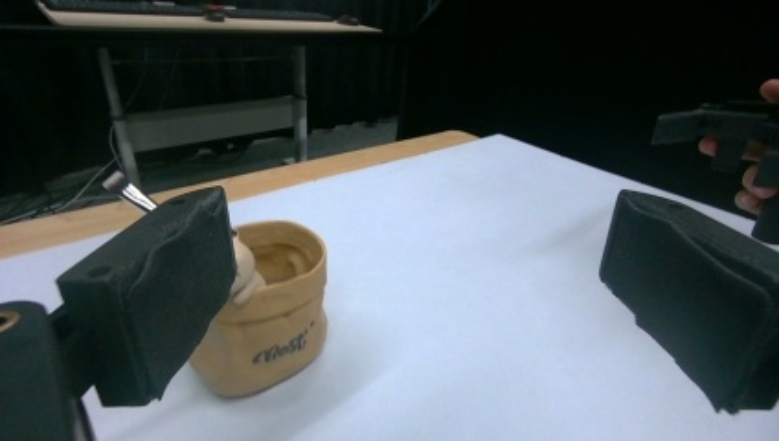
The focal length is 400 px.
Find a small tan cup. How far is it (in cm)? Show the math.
Location: (263, 342)
Opposite edges: (240, 396), (302, 227)
Apparent span = √((302 - 240)² + (396 - 227)²) = 180 px
True span ≈ 10.4 cm
Distance from the camera = focal length × true span / apparent span = 400 × 10.4 / 180 = 23.1 cm
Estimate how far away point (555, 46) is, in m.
1.089
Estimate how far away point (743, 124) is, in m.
0.322
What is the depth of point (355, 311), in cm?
30.5
